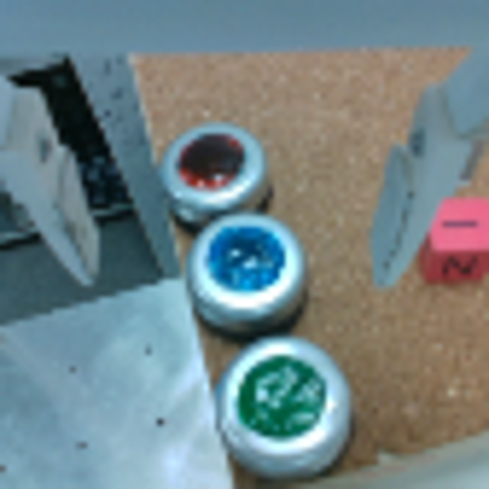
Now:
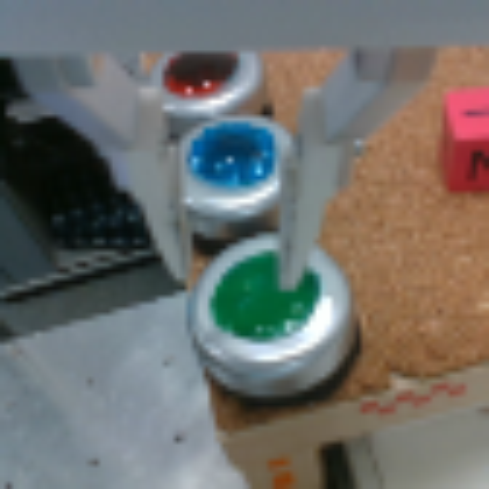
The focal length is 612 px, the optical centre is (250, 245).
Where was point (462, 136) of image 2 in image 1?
[441, 247]
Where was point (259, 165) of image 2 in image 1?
[267, 271]
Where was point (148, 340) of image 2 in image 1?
[130, 329]
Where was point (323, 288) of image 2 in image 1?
[328, 391]
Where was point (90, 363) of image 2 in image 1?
[75, 351]
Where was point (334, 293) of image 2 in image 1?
[337, 396]
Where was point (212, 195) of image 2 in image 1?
[231, 296]
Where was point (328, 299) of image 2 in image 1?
[333, 402]
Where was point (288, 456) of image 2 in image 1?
out of view
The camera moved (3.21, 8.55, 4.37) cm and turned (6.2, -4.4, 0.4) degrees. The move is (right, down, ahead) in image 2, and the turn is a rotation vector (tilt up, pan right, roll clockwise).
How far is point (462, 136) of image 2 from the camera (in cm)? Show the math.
In image 1: (441, 247)
Lens distortion: small
Corrected for the turn = (441, 247) rotated by (-6.2, 4.4, -0.4) degrees = (496, 313)
Shift in y = 313 − 136 = 177 px
Pixels from centre = 313 − 245 = 68 px
Depth = (focal length × move down − pixels from centre × move ahead) ÷ shift = (612 × 8.55 − 68 × 4.37) ÷ 177 = (5232.6 − 297.16) ÷ 177 = 4935.44 ÷ 177 = 27.9 cm
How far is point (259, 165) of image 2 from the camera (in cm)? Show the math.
In image 1: (267, 271)
Lens distortion: small
Corrected for the turn = (267, 271) rotated by (-6.2, 4.4, -0.4) degrees = (315, 338)
Shift in y = 338 − 165 = 173 px
Pixels from centre = 338 − 245 = 93 px
Depth = (focal length × move down − pixels from centre × move ahead) ÷ shift = (612 × 8.55 − 93 × 4.37) ÷ 173 = (5232.6 − 406.41) ÷ 173 = 4826.19 ÷ 173 = 27.9 cm
